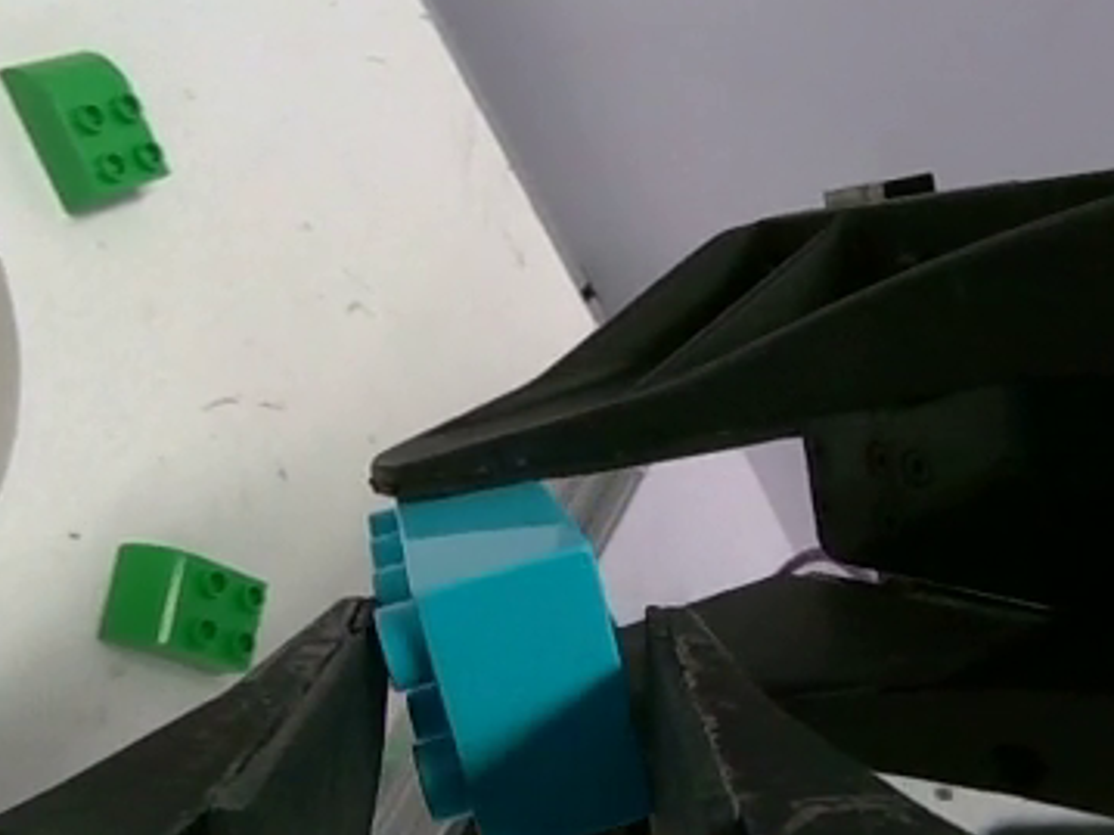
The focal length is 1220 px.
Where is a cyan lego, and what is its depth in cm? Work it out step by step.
Location: (501, 650)
Edges: (408, 695), (612, 640)
Size in the image = sqrt((612 - 408)^2 + (695 - 640)^2) = 211 px
True size ≈ 2.3 cm
Depth = focal length * true size / size in the image = 1220 * 2.3 / 211 = 13.3 cm
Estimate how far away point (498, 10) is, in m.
0.618
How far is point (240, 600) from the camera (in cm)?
40.3
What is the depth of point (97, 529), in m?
0.387
